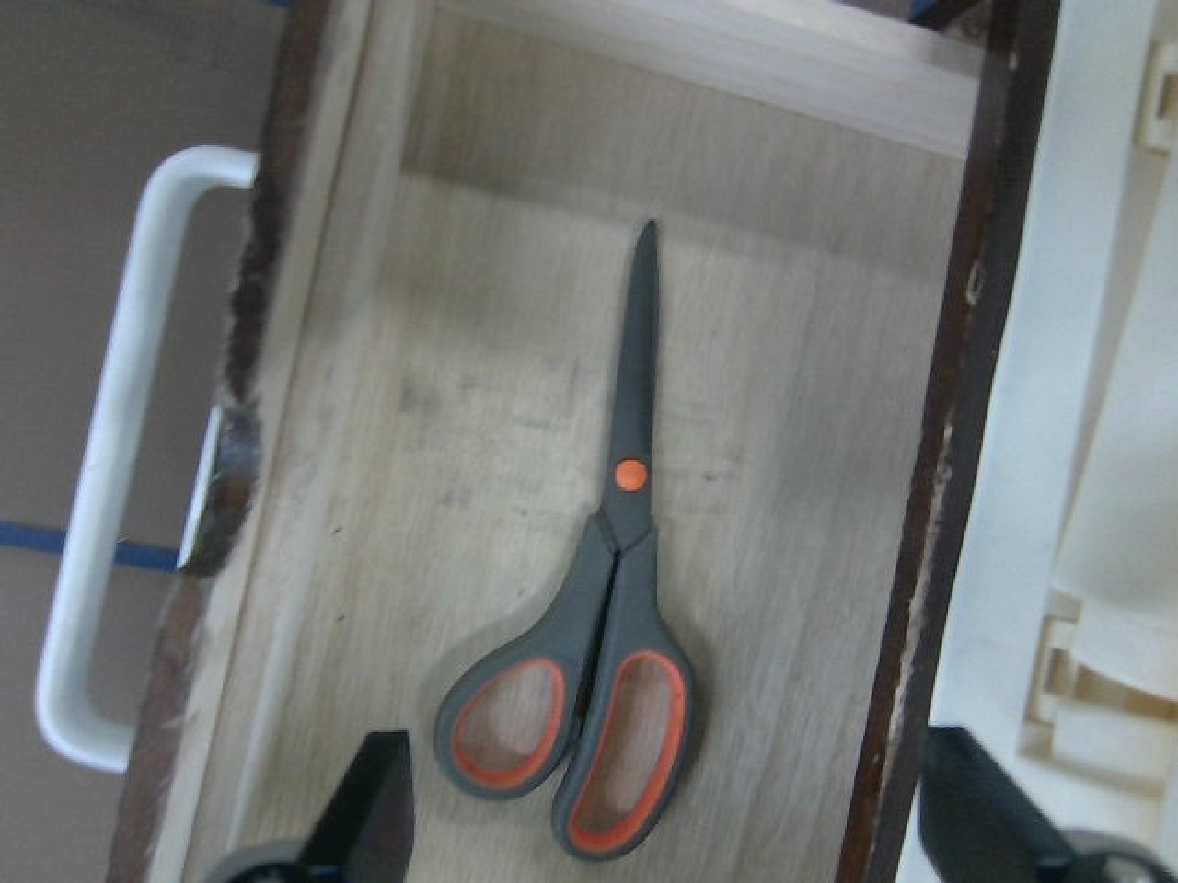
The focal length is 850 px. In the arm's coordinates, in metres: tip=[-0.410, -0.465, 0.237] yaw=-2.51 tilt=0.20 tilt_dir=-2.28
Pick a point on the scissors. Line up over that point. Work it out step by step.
Scissors: at (599, 639)
Spot straight below the gripper: (567, 607)
Gap right in the picture ≈ 0.010 m
Gap up in the picture ≈ -0.011 m
Picture right, in the arm's axes = (cos(yaw), sin(yaw)) = (cos(-2.51), sin(-2.51)) = (-0.807, -0.590)
Picture up, in the arm's axes = (-sin(yaw), cos(yaw)) = (0.590, -0.807)
Move = gap right × picture right + gap up × picture up = 0.010 × (-0.807, -0.590) + (-0.011) × (0.590, -0.807) = (-0.015, 0.003) m
Target = tip + move = (-0.410, -0.465) + (-0.015, 0.003) = (-0.425, -0.462) m
Length of the move = √((-0.015)² + 0.003²) = 0.015 m
Lined up to begin with (within 0.02 m)? 0.015 < 0.02, so yes
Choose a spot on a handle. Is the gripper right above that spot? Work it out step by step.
Handle: at (639, 652)
Spot straight below the gripper: (567, 607)
Gap right in the picture ≈ 0.021 m
Gap up in the picture ≈ -0.014 m
Picture right, in the arm's axes = (cos(yaw), sin(yaw)) = (cos(-2.51), sin(-2.51)) = (-0.807, -0.590)
Picture up, in the arm's axes = (-sin(yaw), cos(yaw)) = (0.590, -0.807)
Move = gap right × picture right + gap up × picture up = 0.021 × (-0.807, -0.590) + (-0.014) × (0.590, -0.807) = (-0.025, -0.001) m
Target = tip + move = (-0.410, -0.465) + (-0.025, -0.001) = (-0.435, -0.466) m
Length of the move = √((-0.025)² + (-0.001)²) = 0.025 m
Lined up (within 0.02 m)? 0.025 ≥ 0.02, so no
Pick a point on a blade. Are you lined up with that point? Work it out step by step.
Blade: at (632, 431)
Spot straight below the gripper: (567, 607)
Gap right in the picture ≈ 0.022 m
Gap up in the picture ≈ 0.055 m
Picture right, in the arm's axes = (cos(yaw), sin(yaw)) = (cos(-2.51), sin(-2.51)) = (-0.807, -0.590)
Picture up, in the arm's axes = (-sin(yaw), cos(yaw)) = (0.590, -0.807)
Move = gap right × picture right + gap up × picture up = 0.022 × (-0.807, -0.590) + 0.055 × (0.590, -0.807) = (0.015, -0.057) m
Target = tip + move = (-0.410, -0.465) + (0.015, -0.057) = (-0.395, -0.522) m
Length of the move = √(0.015² + (-0.057)²) = 0.059 m
Lined up (within 0.02 m)? 0.059 ≥ 0.02, so no
